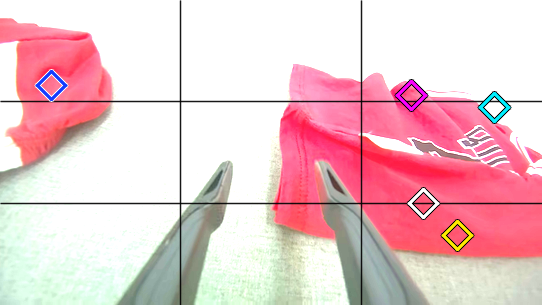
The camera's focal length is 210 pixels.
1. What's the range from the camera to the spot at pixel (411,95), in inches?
10.4 inches
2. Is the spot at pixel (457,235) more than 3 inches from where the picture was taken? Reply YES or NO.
YES
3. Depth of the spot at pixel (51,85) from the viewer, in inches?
5.2 inches
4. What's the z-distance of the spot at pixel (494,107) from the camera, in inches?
22.7 inches
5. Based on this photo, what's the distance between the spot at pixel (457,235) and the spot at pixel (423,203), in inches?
1.2 inches
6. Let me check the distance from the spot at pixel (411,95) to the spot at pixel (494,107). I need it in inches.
23.0 inches
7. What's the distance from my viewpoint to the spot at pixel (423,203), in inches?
5.3 inches
